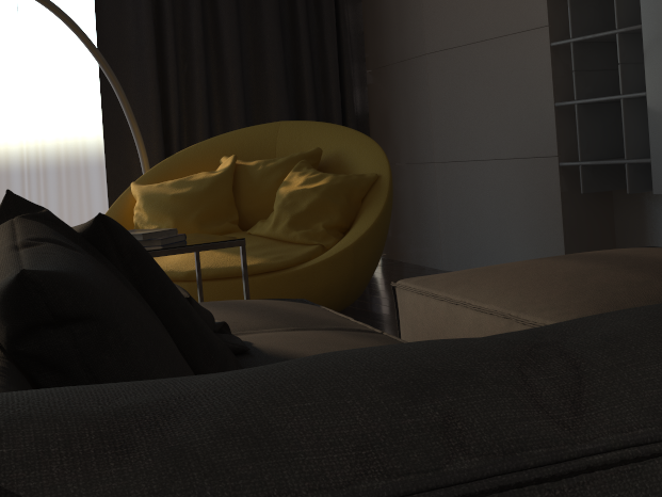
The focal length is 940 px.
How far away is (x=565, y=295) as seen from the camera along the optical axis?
2379mm

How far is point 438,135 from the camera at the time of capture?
5.91 metres

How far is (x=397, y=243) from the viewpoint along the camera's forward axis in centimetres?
673

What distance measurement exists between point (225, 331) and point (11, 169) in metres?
4.39

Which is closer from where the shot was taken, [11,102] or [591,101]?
[591,101]

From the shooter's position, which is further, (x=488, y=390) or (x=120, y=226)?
(x=120, y=226)

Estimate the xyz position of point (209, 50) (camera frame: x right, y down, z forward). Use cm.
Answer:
(-82, -134, 630)

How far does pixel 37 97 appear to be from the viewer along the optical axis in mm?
5967

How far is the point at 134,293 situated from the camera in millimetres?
1196

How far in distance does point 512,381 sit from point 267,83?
608 cm

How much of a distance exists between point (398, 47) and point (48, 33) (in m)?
2.28

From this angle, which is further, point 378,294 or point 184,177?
point 378,294

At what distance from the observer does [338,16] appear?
22.1 ft

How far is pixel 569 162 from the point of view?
193 inches

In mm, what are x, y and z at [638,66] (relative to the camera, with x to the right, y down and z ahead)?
(1521, -899, 4557)

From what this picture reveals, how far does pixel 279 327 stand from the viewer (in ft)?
7.19

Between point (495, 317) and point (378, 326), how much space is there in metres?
1.93

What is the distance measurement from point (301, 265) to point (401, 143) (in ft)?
8.73

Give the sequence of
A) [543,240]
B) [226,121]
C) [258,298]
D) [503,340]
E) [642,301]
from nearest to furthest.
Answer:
[503,340]
[642,301]
[258,298]
[543,240]
[226,121]

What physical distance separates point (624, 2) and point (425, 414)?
4424 mm

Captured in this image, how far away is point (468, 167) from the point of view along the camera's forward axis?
5679 mm

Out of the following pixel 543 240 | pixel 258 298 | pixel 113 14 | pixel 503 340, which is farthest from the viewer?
pixel 113 14

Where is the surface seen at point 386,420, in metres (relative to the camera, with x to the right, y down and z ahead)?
(0.03, 0.09, 0.49)
